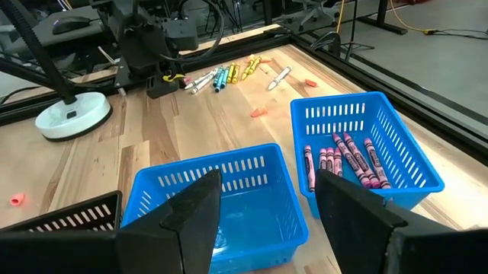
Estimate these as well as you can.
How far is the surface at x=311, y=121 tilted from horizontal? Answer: approx. 81°
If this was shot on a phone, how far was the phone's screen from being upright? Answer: approx. 40°
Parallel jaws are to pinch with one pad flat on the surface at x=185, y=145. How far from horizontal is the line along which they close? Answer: approx. 90°
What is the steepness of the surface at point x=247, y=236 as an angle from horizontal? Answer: approx. 1°
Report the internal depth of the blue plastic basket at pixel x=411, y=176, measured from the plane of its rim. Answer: approx. 5.8 cm
